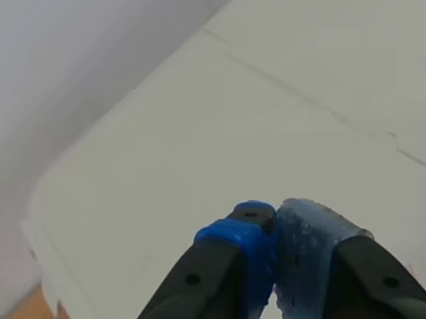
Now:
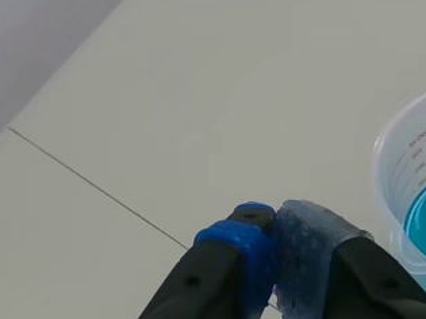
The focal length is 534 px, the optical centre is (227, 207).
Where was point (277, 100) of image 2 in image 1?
out of view
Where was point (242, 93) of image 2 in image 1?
[397, 11]
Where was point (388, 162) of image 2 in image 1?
out of view
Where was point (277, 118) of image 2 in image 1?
out of view
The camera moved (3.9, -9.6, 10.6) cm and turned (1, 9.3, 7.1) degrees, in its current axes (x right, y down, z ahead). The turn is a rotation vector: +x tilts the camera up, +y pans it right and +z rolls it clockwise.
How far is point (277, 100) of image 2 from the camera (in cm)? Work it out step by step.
Same point in image 1: out of view, so can't triangulate
Depth by eye ≈ 36.6 cm
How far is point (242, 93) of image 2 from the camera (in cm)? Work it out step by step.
Same point in image 1: (397, 11)
Lens distortion: small
With the camera's turn undone = (397, 11) rotated by (-1, -9.3, -7.1) degrees = (281, 14)
Parallax in y = 14 - 93 = -79 px
Pixels from centre = 14 - 207 = -193 px
Depth = (focal length * move down - pixels from centre * move ahead) / parallax = (534 * (-9.6) - (-193) * 10.6) / (-79) = (-5126.4 - (-2045.8)) / (-79) = -3080.6 / (-79) = 39.0 cm
